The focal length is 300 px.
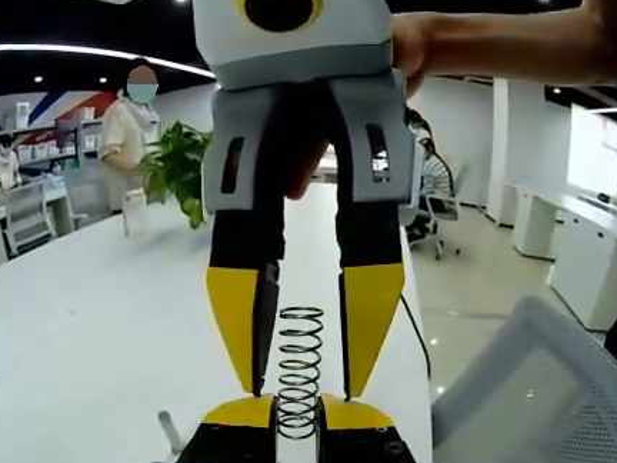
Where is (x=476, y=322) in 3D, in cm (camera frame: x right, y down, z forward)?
(112.1, 57.8, 171.7)

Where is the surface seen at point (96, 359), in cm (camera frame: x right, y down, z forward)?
(-30.4, 17.5, 32.4)

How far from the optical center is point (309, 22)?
0.289 ft

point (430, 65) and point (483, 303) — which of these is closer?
point (430, 65)

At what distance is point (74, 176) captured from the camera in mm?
1902

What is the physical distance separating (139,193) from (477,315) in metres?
2.066

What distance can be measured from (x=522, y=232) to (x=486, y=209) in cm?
207.7

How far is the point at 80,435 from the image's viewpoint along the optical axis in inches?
7.84

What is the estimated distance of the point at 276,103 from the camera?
12.0 centimetres

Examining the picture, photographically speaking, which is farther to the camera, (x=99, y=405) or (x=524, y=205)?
(x=524, y=205)

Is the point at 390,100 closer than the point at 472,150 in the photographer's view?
Yes

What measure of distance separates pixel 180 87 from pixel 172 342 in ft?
22.326

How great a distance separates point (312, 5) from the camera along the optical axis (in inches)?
3.19

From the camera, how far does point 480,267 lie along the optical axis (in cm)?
256.9

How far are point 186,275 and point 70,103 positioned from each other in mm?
5914

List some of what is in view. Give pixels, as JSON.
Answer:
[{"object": "small wire spring", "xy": [299, 375]}, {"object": "grey mesh chair", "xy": [539, 432]}]

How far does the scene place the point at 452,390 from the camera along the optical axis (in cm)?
27.0

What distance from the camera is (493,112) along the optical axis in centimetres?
442.3
